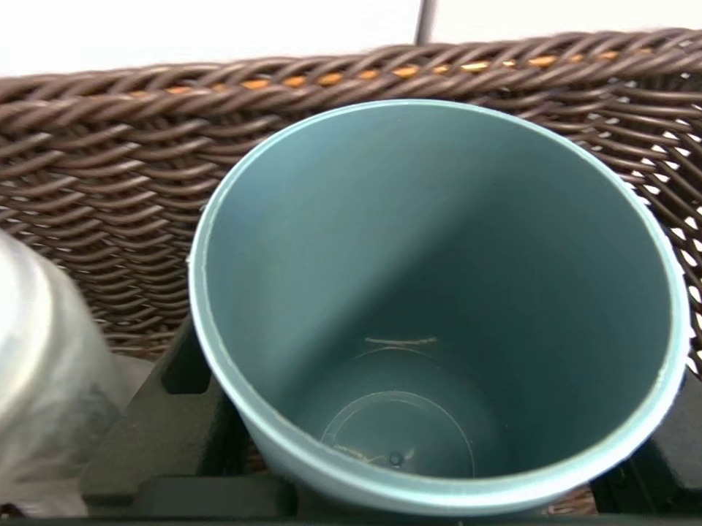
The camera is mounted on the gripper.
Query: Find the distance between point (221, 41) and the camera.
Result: approx. 12.9 cm
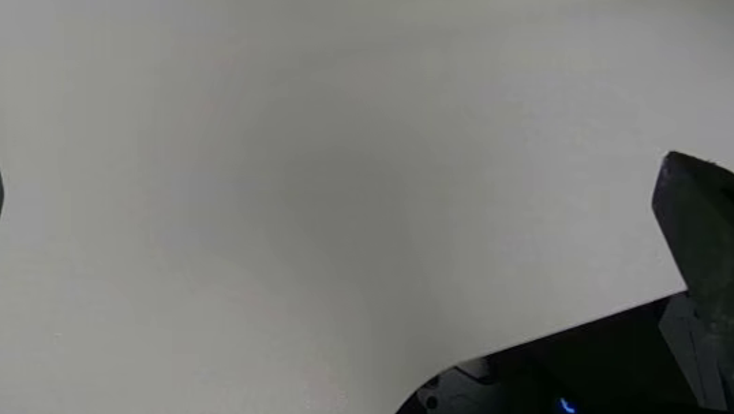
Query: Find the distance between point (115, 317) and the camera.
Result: approx. 26.4 cm
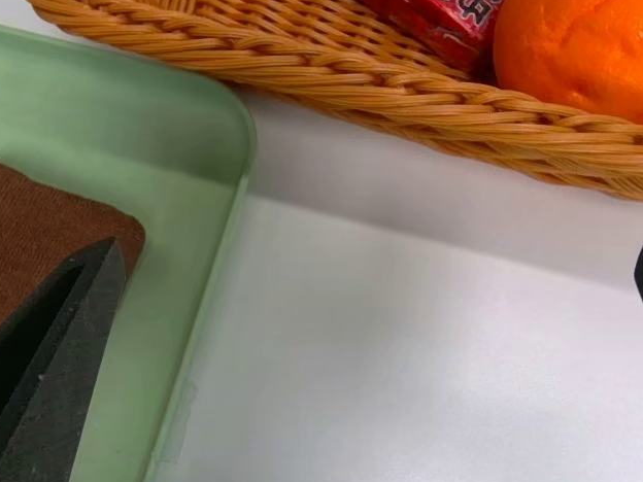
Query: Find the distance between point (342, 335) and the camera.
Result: approx. 27.3 cm
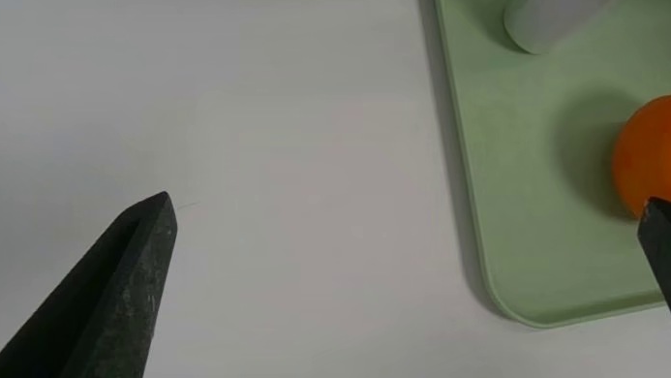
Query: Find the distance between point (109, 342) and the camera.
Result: approx. 8.8 cm
